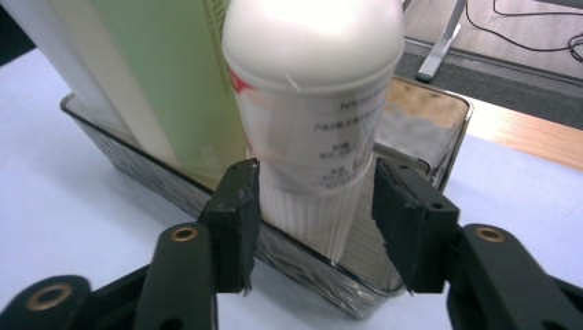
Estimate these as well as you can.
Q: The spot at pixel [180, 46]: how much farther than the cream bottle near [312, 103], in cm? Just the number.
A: 4.8
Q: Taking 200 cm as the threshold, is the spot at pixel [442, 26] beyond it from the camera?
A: No
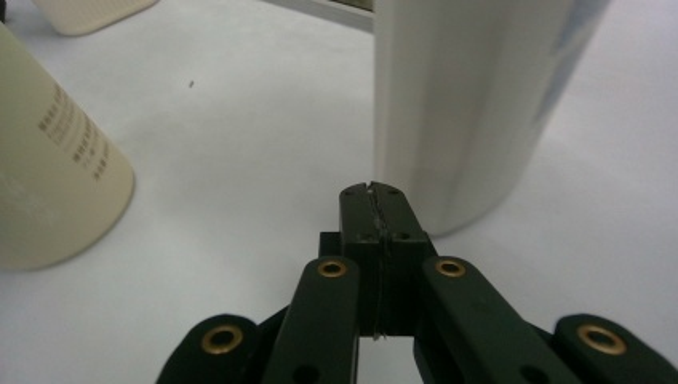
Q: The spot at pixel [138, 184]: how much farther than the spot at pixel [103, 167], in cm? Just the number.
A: 2.7
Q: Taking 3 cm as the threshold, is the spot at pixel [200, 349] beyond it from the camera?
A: Yes
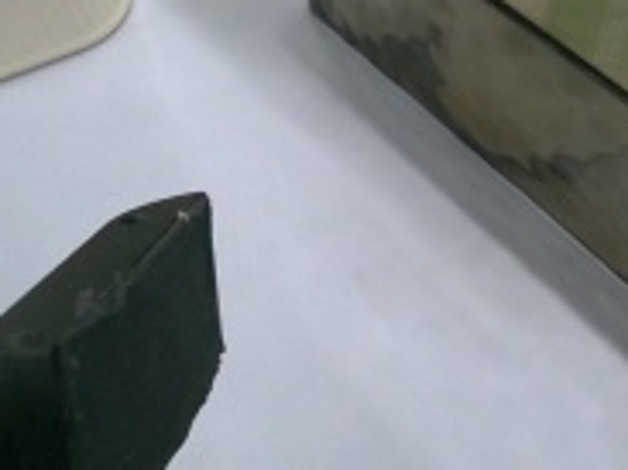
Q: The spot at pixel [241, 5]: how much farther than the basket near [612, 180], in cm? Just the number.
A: 11.3
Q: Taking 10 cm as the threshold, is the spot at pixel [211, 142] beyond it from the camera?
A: Yes
